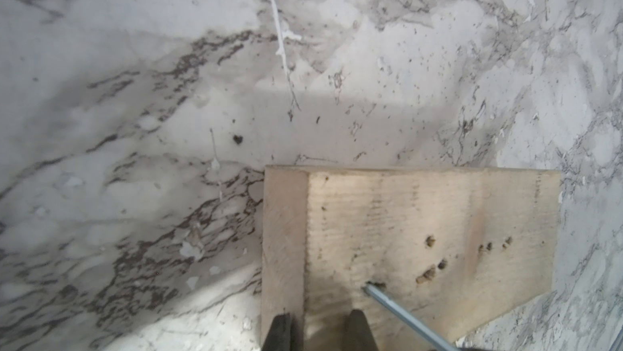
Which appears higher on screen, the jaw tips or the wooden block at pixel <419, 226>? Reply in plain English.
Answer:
In the photo, the wooden block at pixel <419, 226> appears higher than the jaw tips.
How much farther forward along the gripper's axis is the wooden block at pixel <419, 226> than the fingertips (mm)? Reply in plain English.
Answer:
Along where the gripper points, the separation between its tips and the wooden block at pixel <419, 226> is 16 millimeters.
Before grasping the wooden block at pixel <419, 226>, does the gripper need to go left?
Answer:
No.
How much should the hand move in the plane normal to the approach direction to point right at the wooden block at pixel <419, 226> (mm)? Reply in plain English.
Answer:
To center the wooden block at pixel <419, 226> on the tool axis, the gripper moves 40 millimeters to the right and 28 millimeters up.
